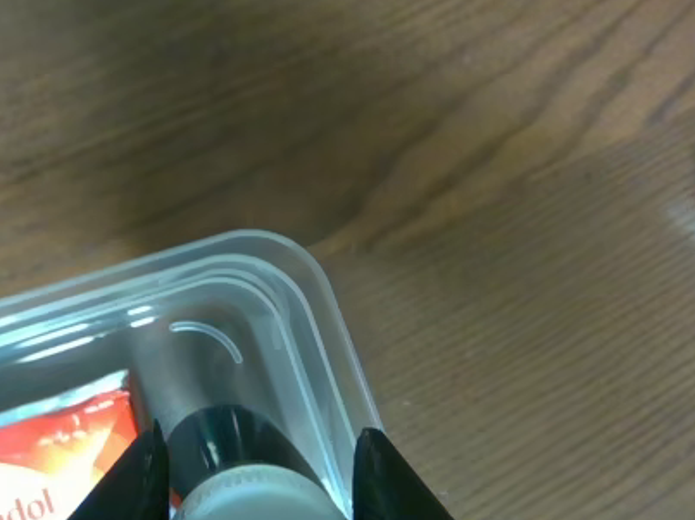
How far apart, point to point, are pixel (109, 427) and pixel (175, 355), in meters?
about 0.045 meters
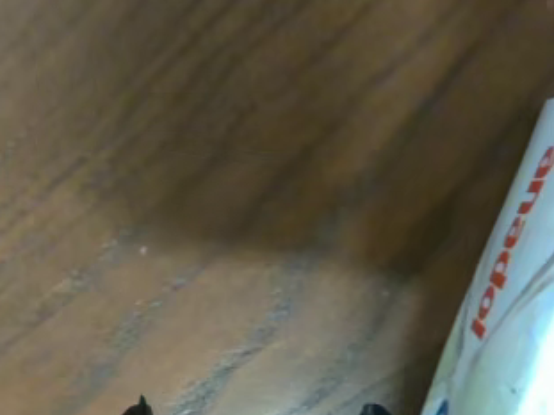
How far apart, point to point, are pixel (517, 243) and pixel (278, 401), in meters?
about 0.071 meters
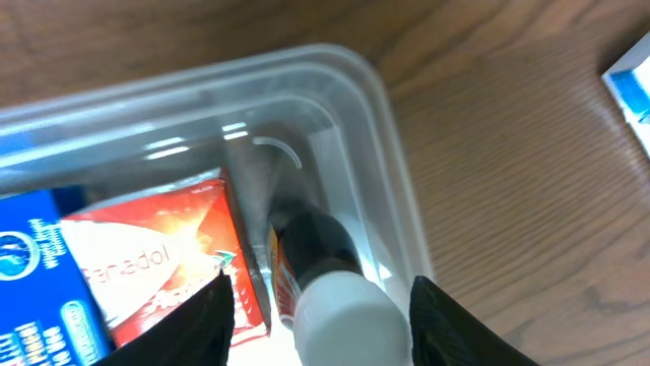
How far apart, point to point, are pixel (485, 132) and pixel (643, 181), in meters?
about 0.137 meters
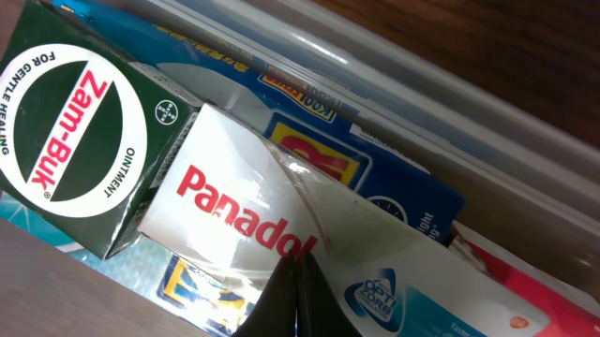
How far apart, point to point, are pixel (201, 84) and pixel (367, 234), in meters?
about 0.078 meters
